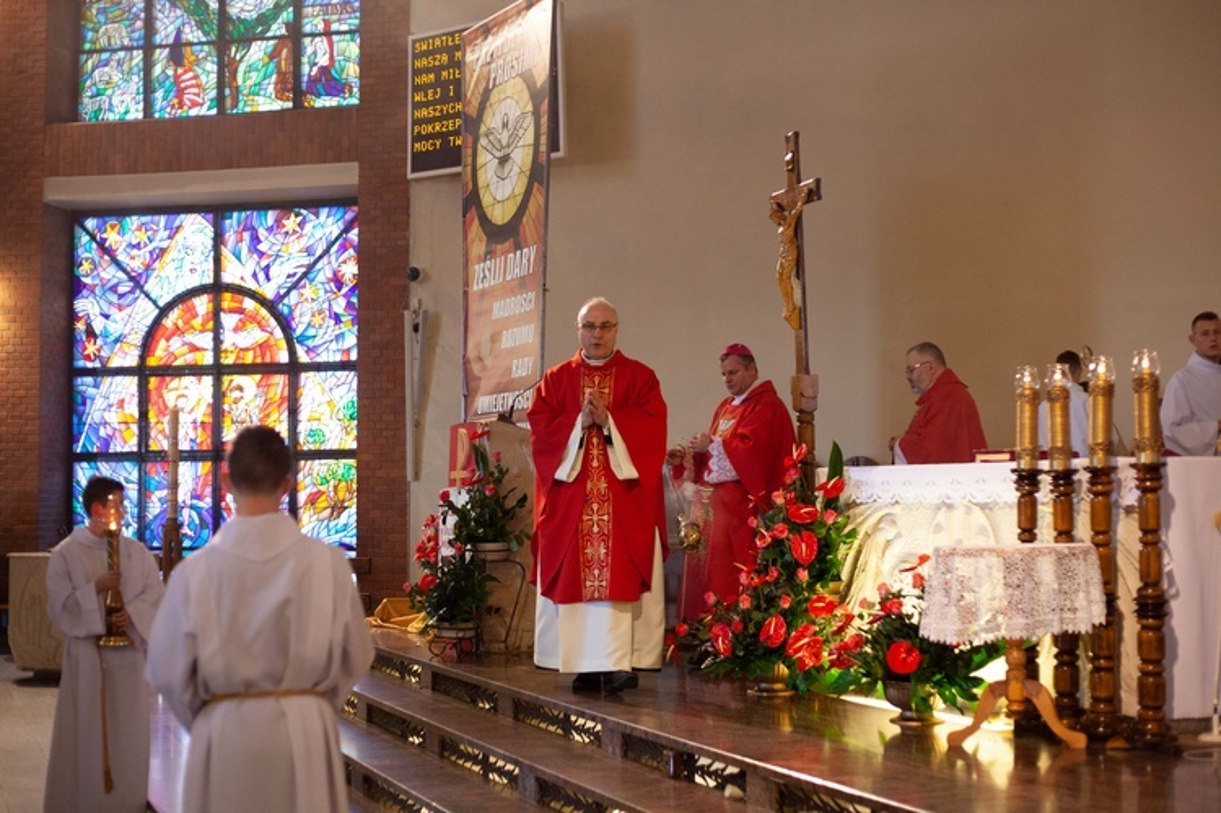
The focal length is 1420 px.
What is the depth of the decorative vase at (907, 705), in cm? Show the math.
Endpoints: (884, 680), (920, 729)
Physical size ≈ 23.1 cm
Size in the image = √((920 − 884)² + (729 − 680)²) = 61 px
Distance from the camera = focal length × physical size ÷ size in the image = 1420 × 23.1 ÷ 61 = 537.7 cm
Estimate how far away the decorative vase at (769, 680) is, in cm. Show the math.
Endpoints: (746, 690), (793, 690)
Physical size ≈ 20.8 cm
Size in the image = 793 − 746 = 47 px
Distance from the camera = focal length × physical size ÷ size in the image = 1420 × 20.8 ÷ 47 = 628.4 cm
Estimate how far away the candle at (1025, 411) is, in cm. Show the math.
Endpoints: (1027, 364), (1027, 470)
Physical size ≈ 39.0 cm
Size in the image = 470 − 364 = 106 px
Distance from the camera = focal length × physical size ÷ size in the image = 1420 × 39.0 ÷ 106 = 522.5 cm
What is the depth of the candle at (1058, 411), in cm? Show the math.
Endpoints: (1057, 363), (1060, 471)
Physical size ≈ 39.1 cm
Size in the image = √((1060 − 1057)² + (471 − 363)²) = 108 px
Distance from the camera = focal length × physical size ÷ size in the image = 1420 × 39.1 ÷ 108 = 514.1 cm
